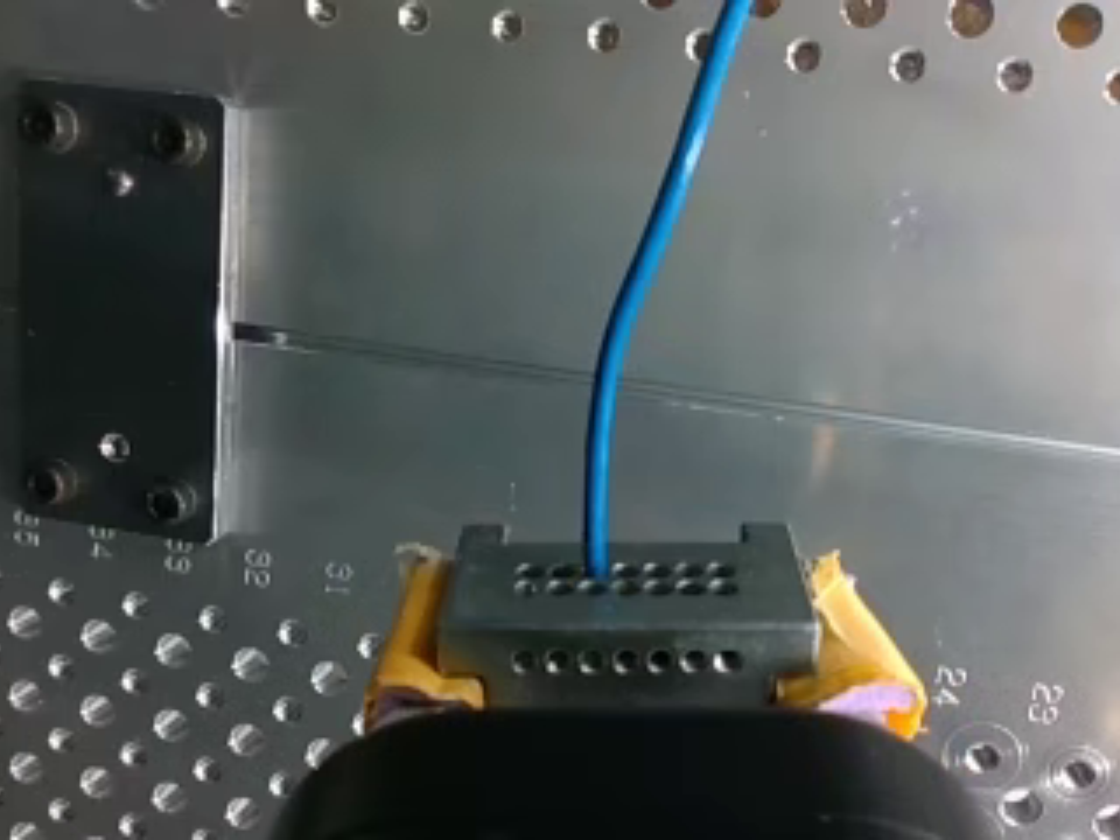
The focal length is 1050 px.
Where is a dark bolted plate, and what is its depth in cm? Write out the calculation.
Pixel: (124, 306)
Opposite edges: (115, 525), (123, 88)
Size in pixels = sqrt((123 - 115)**2 + (525 - 88)**2) = 437 px
True size ~ 9.8 cm
Depth = focal length * true size / size in pixels = 1050 * 9.8 / 437 = 23.5 cm
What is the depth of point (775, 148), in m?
0.212
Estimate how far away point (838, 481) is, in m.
0.224
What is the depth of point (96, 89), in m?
0.228
